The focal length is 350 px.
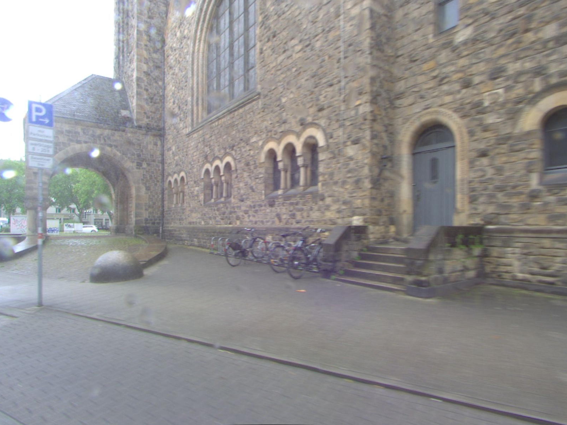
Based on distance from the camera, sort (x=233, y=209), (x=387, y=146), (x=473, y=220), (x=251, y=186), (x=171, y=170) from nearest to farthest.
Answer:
(x=473, y=220)
(x=387, y=146)
(x=251, y=186)
(x=233, y=209)
(x=171, y=170)

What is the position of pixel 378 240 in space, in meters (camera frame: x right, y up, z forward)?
(2.40, -0.69, 8.94)

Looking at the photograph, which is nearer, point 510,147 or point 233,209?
point 510,147

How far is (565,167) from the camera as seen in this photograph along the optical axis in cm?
799

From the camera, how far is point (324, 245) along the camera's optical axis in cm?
825

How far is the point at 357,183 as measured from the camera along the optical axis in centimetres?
902

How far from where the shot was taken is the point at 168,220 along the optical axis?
2079cm

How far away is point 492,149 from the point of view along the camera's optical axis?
755 centimetres

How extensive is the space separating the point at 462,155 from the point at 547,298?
3288 millimetres

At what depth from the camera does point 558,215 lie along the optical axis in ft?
21.7

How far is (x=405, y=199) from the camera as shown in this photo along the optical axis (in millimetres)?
9234

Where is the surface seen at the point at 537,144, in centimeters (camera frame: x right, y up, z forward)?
(487, 125, 692)

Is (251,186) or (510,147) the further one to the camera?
(251,186)

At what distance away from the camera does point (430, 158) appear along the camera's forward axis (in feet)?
29.3

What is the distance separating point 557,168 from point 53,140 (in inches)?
414

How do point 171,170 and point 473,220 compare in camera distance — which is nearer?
point 473,220

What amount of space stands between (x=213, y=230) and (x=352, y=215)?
8.10m

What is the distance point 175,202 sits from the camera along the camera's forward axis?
2033 centimetres

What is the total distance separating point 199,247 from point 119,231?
35.1 ft

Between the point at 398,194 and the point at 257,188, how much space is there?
535 centimetres

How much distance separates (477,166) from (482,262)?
199cm

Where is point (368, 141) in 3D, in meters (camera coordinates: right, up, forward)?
(2.12, 1.72, 8.88)

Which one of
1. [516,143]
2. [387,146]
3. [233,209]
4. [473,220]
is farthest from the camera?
[233,209]
